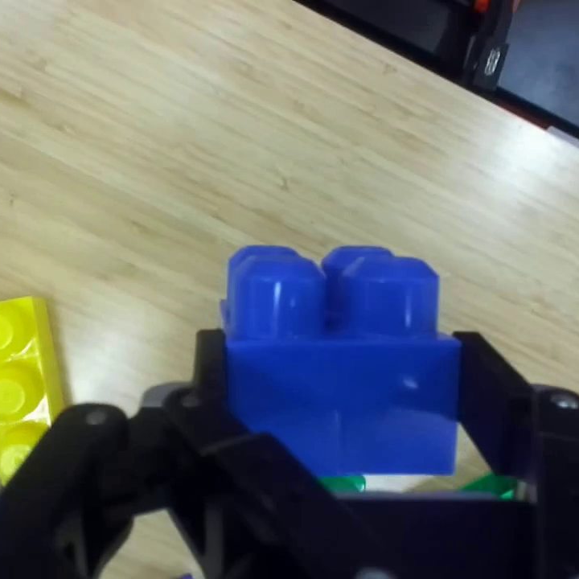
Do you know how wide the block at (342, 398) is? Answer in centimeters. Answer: 6.0
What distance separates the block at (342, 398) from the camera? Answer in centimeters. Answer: 15.1
